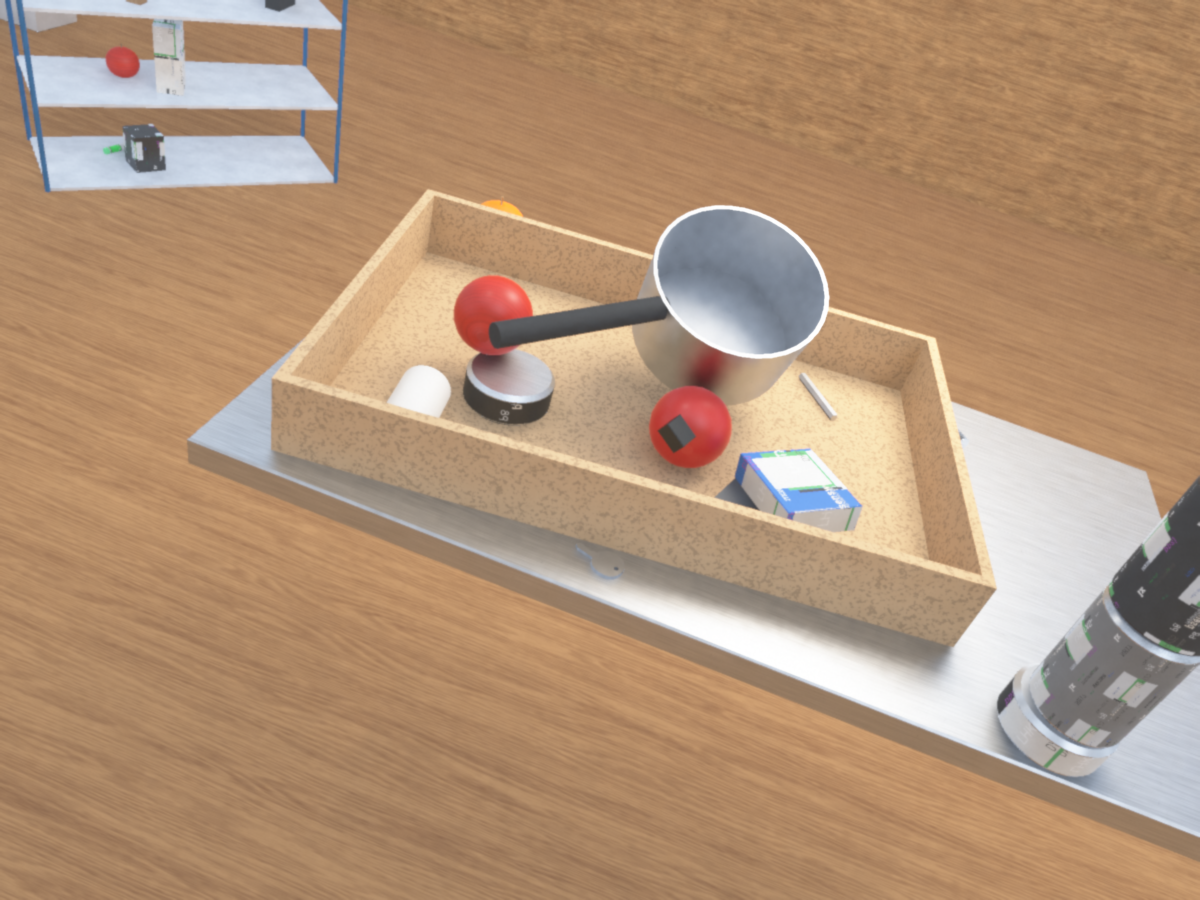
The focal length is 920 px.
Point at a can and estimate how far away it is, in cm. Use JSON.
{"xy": [508, 387], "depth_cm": 85.5}
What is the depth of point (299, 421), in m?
0.752
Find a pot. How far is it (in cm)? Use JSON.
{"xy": [716, 295], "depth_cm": 95.8}
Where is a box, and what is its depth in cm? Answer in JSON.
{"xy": [798, 489], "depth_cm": 79.5}
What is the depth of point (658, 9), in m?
3.589
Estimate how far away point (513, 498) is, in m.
0.764
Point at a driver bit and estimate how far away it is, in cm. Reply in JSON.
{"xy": [818, 397], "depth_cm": 102.1}
